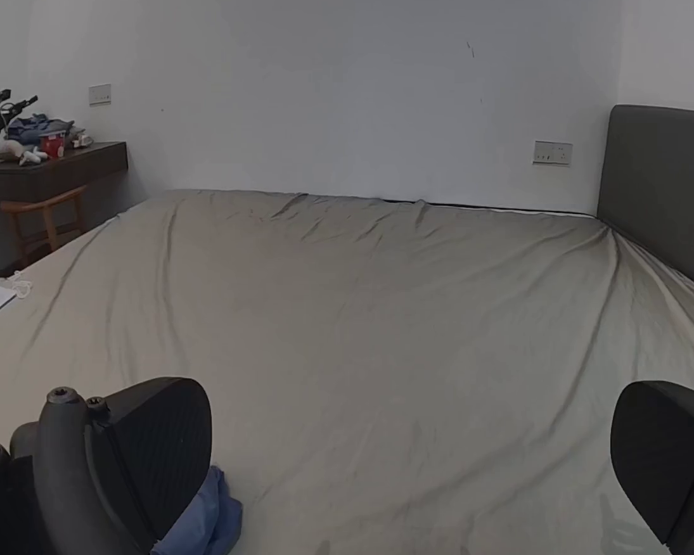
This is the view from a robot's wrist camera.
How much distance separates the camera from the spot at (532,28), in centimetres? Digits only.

103

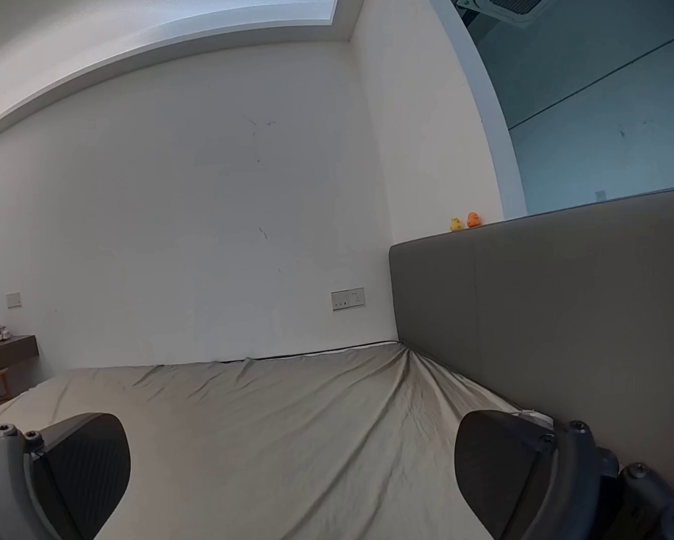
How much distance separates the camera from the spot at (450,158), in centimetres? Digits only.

94

